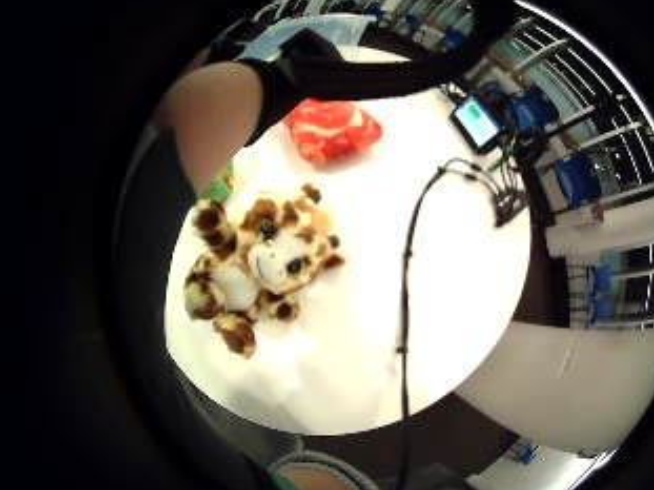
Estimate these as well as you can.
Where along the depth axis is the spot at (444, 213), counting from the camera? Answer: Approx. 0.212 metres.
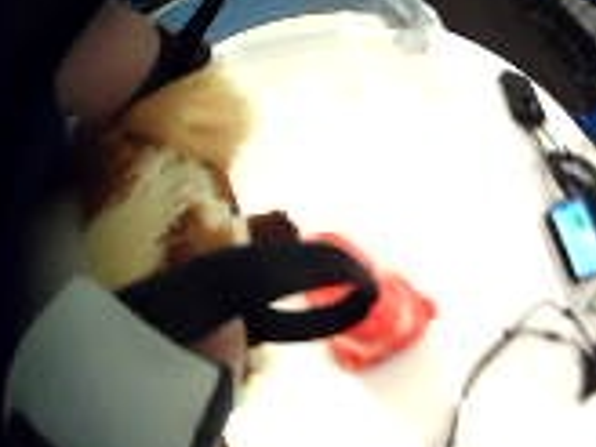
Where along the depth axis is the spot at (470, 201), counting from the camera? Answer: Approx. 0.341 metres.
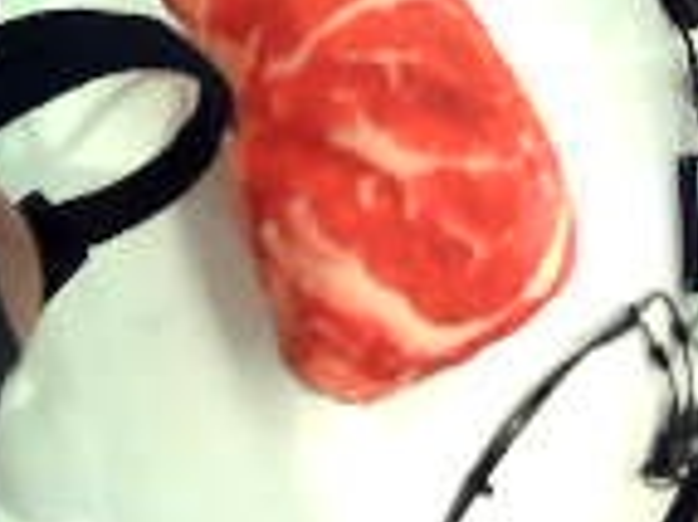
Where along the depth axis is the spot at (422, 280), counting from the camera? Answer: Approx. 0.086 metres.
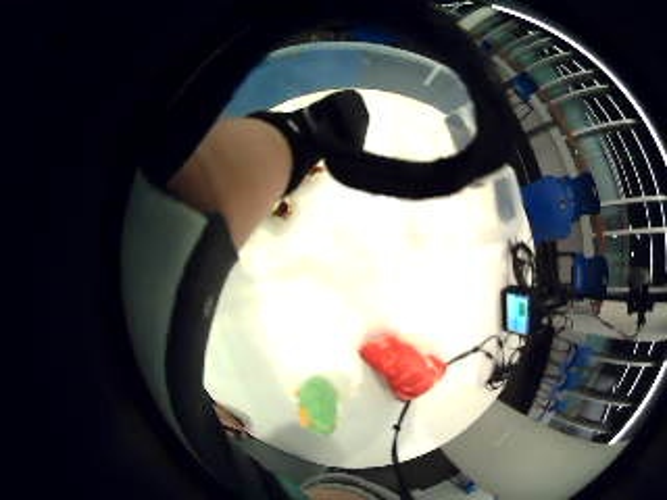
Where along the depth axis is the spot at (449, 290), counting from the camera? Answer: Approx. 0.296 metres.
